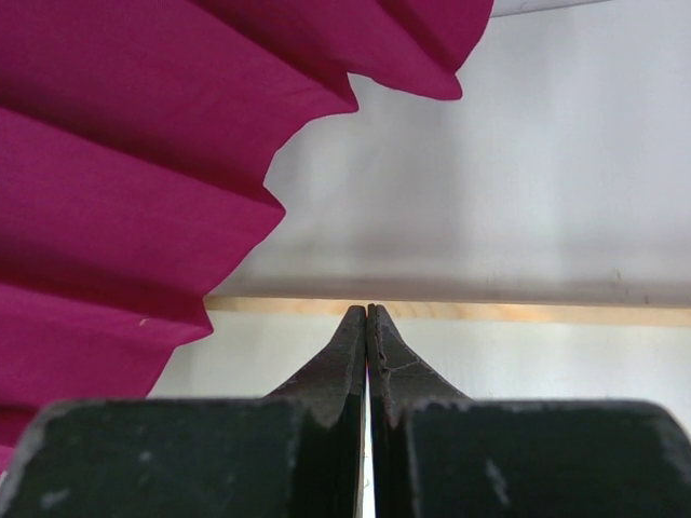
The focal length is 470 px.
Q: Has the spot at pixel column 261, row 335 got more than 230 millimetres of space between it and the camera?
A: yes
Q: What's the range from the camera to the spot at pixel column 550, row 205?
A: 360 millimetres
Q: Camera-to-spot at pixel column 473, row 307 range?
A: 340 millimetres
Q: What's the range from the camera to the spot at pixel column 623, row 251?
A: 340 millimetres
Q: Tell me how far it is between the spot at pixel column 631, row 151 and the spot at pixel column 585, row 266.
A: 98 millimetres
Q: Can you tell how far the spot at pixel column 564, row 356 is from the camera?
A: 339 millimetres
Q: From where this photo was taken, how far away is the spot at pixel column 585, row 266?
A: 345 millimetres
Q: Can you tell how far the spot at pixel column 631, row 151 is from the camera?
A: 350 millimetres
